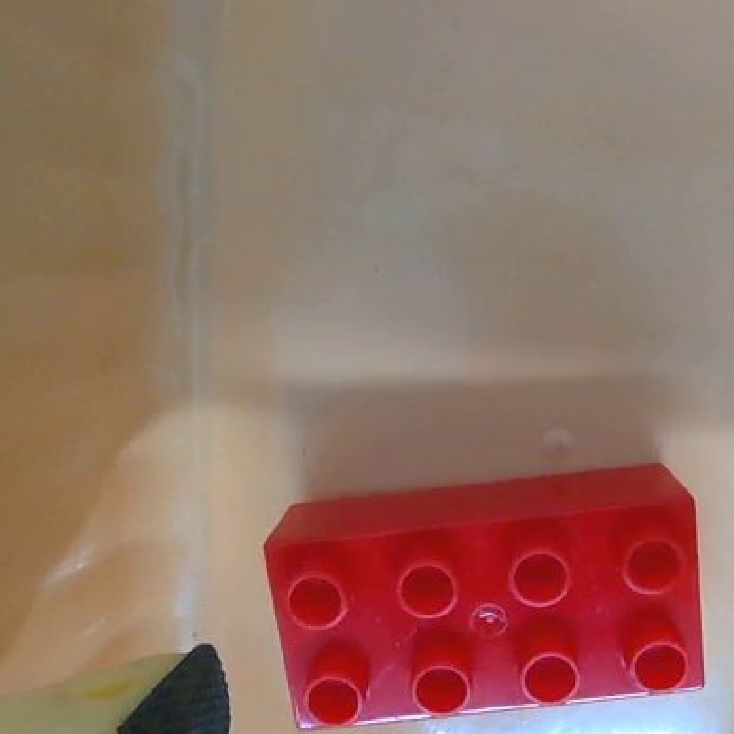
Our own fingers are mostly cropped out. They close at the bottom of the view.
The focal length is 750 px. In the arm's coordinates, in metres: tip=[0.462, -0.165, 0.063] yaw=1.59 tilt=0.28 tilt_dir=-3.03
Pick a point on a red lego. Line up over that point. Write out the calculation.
Red lego: at (484, 617)
Where the gripper would land: (486, 627)
Error right in the picture ≈ 0.000 m
Error up in the picture ≈ 0.002 m
Picture right, in the arm's axes = (cos(yaw), sin(yaw)) = (cos(1.59), sin(1.59)) = (-0.019, 1.000)
Picture up, in the arm's axes = (-sin(yaw), cos(yaw)) = (-1.000, -0.019)
Move = error right × picture right + error up × picture up = 0.000 × (-0.019, 1.000) + 0.002 × (-1.000, -0.019) = (-0.002, 0.000) m
Target = tip + move = (0.462, -0.165) + (-0.002, 0.000) = (0.460, -0.165) m
Length of the move = √((-0.002)² + 0.000²) = 0.002 m
Already lined up (within 0.02 m)? 0.002 < 0.02, so yes
